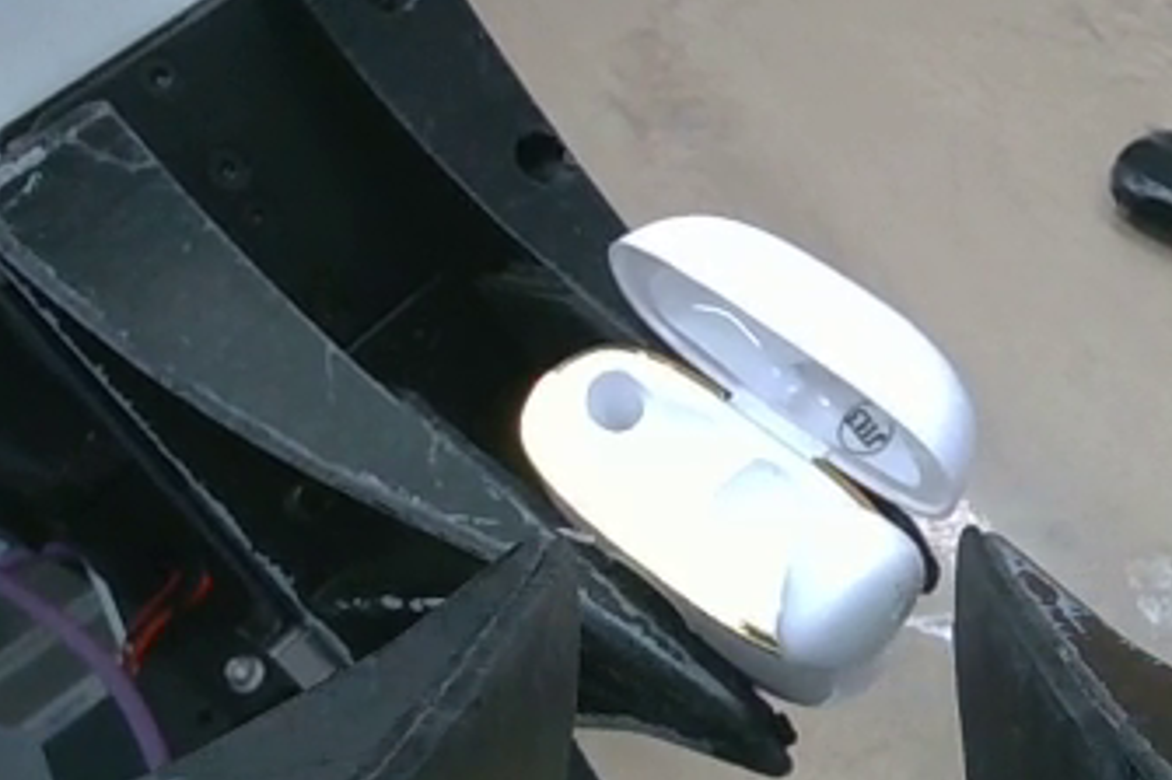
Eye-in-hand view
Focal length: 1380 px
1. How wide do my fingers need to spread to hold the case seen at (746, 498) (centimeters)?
4.9 cm
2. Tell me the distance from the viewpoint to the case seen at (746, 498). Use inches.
6.4 in
